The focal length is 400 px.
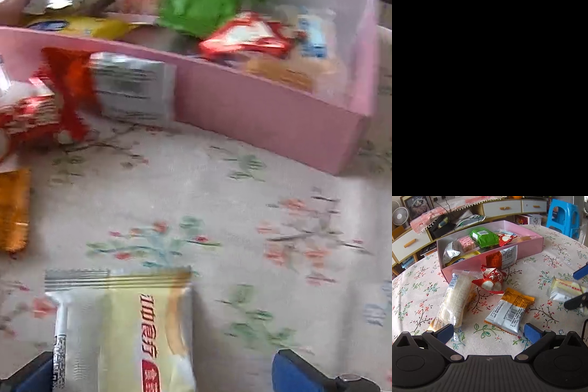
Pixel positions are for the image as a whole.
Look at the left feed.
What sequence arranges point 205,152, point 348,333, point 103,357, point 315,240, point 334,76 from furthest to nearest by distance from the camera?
point 334,76, point 205,152, point 315,240, point 348,333, point 103,357

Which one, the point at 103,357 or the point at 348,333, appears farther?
the point at 348,333

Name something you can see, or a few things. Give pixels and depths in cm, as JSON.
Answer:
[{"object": "pink box", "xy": [276, 120], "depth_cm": 20.4}, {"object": "yellow-and-white snack packet", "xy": [133, 364], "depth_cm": 11.7}]

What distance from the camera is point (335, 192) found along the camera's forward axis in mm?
207

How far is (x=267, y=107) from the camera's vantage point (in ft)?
0.654

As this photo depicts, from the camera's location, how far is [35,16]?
269 millimetres

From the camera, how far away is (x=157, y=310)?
0.443ft

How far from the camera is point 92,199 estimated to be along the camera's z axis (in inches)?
7.67

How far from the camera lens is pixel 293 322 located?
161mm

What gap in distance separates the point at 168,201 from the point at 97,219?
0.035 metres

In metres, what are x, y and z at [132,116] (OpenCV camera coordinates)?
(-0.035, -0.045, 0.221)

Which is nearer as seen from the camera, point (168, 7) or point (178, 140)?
point (178, 140)

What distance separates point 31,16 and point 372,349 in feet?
1.009

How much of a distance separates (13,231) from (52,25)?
160mm

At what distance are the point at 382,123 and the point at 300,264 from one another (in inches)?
5.13

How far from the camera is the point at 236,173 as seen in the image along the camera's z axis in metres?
0.210

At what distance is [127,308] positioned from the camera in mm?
131

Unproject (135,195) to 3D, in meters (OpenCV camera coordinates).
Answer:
(-0.029, -0.001, 0.197)
